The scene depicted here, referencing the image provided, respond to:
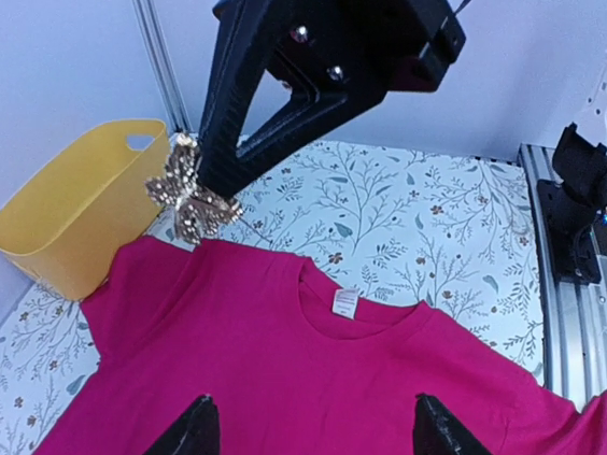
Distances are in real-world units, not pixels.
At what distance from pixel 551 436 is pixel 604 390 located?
0.089m

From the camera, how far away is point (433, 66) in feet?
0.386

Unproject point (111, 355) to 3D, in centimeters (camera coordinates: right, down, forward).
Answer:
(-22.7, 15.0, 37.5)

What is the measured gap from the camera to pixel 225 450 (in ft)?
0.955

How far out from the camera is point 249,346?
0.369 metres

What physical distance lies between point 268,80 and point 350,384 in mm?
562

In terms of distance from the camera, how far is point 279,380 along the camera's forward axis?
0.339 meters

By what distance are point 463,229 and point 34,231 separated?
2.152 feet

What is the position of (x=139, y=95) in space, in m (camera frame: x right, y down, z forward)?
(-0.349, -0.279, 0.691)

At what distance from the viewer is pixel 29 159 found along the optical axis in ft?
1.575

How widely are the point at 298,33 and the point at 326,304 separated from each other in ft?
1.047

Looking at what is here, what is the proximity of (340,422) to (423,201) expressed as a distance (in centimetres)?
32.4

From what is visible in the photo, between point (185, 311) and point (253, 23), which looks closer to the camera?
point (253, 23)

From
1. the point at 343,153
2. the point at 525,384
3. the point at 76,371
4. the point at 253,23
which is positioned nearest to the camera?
the point at 253,23

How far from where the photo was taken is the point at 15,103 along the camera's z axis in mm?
432

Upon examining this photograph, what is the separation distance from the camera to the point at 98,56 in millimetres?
566

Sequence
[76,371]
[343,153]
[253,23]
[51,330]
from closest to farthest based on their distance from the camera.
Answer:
1. [253,23]
2. [76,371]
3. [51,330]
4. [343,153]

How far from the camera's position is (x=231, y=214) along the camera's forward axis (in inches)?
5.16

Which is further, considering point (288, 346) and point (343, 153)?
point (343, 153)

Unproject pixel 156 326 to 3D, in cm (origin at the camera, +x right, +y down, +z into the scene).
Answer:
(-17.1, 11.5, 39.4)

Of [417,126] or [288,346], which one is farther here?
[417,126]

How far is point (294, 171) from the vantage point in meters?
0.592

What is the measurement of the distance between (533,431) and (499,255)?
8.86 inches
